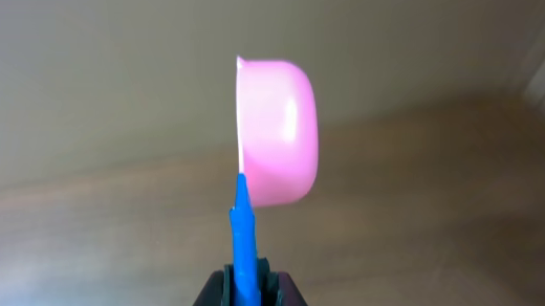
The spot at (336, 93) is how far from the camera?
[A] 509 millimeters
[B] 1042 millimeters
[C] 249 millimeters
[A]
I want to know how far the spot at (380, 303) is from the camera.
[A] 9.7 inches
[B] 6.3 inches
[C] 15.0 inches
[C]
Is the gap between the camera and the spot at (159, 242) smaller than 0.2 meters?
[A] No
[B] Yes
[A]
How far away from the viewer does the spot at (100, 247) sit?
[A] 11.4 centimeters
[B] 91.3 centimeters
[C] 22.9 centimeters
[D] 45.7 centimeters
[D]
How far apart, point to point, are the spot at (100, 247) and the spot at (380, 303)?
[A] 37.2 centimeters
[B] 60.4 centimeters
[A]
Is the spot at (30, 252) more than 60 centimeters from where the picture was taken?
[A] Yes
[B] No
[B]
